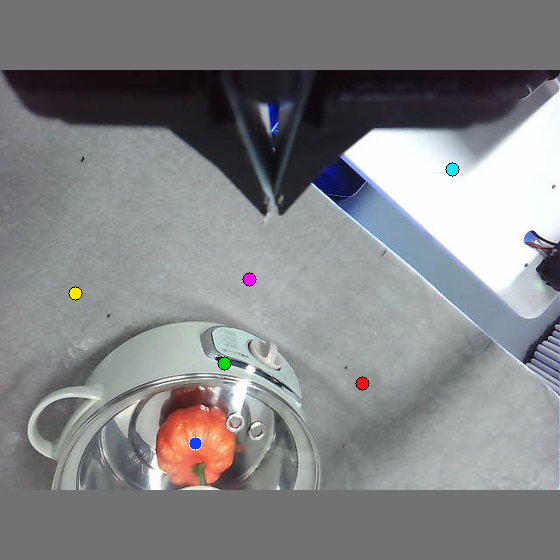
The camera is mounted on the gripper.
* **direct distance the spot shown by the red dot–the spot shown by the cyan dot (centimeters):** 29.0
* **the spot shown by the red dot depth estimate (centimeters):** 53.3
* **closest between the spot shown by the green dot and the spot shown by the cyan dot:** spot shown by the green dot
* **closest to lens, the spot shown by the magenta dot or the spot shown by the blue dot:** spot shown by the blue dot
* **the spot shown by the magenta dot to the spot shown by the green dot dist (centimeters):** 12.9
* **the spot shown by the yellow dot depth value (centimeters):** 42.4
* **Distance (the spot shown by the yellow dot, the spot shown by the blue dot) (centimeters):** 20.2
